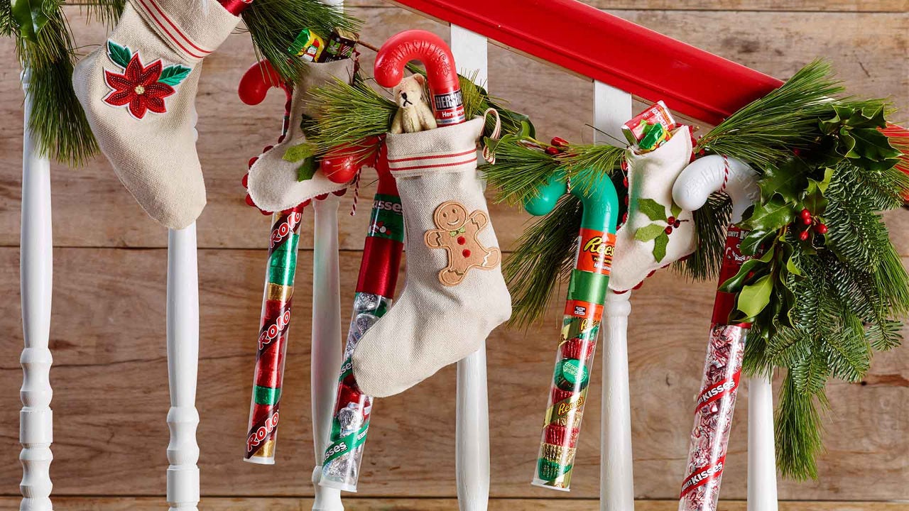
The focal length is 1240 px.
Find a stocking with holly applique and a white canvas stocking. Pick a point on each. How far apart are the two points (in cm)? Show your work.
Stocking with holly applique: pixel (652, 214), depth ≈ 113.0 cm
White canvas stocking: pixel (437, 262), depth ≈ 109.8 cm
Offset across the image ≈ 20.1 cm
Depth offset = 113.0 - 109.8 = 3.2 cm
Total distance = √(offset across the image² + depth offset²) = √(20.1² + 3.2²) = 20.4 cm
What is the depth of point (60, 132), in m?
1.180
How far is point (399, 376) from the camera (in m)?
1.104
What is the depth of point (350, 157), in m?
1.135
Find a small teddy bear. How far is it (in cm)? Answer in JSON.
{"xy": [412, 106], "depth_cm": 109.2}
